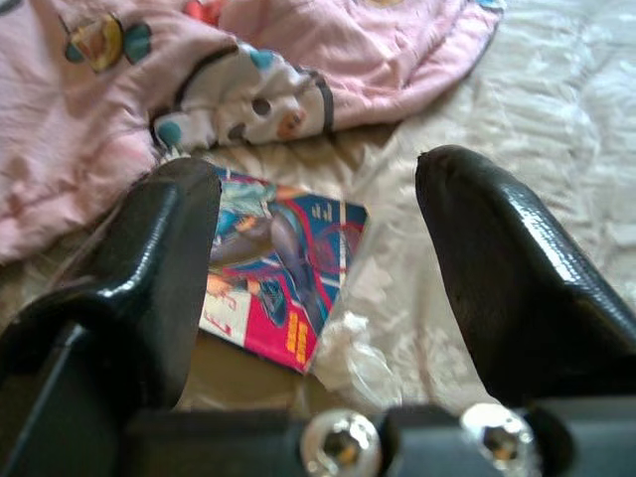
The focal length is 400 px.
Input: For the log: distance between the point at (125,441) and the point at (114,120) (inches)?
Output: 15.5 inches
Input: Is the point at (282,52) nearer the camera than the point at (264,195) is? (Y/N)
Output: N
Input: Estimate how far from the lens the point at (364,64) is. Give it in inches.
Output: 18.3 inches
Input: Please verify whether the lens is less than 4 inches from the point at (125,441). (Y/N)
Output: Y
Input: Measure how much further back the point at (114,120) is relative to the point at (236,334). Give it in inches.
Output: 2.7 inches
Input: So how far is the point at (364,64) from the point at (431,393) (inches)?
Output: 14.2 inches
